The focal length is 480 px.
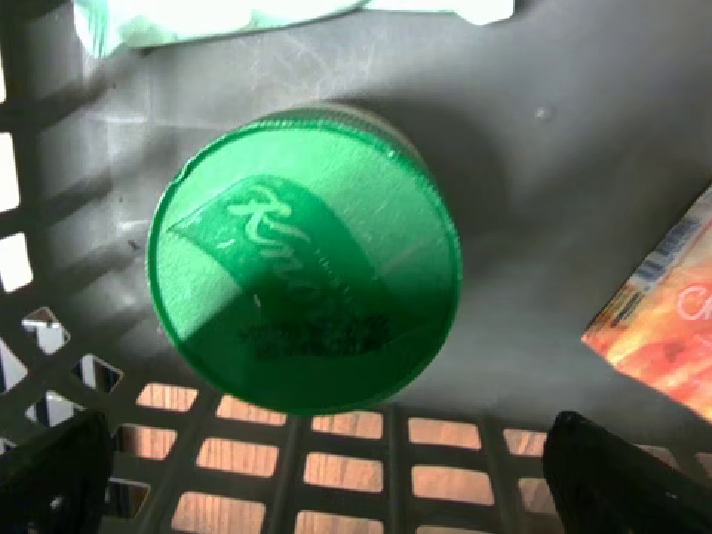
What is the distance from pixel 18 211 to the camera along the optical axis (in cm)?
16.0

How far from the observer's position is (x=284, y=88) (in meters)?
0.165

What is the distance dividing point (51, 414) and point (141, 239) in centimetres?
7.0

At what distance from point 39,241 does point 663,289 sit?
0.217m

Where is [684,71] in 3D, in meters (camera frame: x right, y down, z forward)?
(0.104, -0.062, 0.159)

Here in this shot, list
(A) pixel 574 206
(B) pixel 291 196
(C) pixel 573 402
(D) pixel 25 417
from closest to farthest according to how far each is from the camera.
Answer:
(B) pixel 291 196
(D) pixel 25 417
(A) pixel 574 206
(C) pixel 573 402

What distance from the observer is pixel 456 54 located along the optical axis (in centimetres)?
16.0

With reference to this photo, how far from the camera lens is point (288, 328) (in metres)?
0.099

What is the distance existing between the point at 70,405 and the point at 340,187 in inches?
5.52

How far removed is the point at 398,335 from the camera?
9.8cm

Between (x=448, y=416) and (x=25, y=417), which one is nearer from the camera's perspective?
(x=25, y=417)

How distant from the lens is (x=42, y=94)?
6.29 inches

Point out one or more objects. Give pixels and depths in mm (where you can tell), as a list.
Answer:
- orange snack packet [705,303]: 158 mm
- round green lid [307,266]: 94 mm
- pale green bag [289,15]

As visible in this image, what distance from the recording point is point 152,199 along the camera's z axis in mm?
179

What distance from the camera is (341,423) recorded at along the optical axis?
17.9 centimetres

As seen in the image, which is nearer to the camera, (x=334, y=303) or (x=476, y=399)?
(x=334, y=303)

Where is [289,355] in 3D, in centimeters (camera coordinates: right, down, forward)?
(-1.4, 1.9, 10.1)
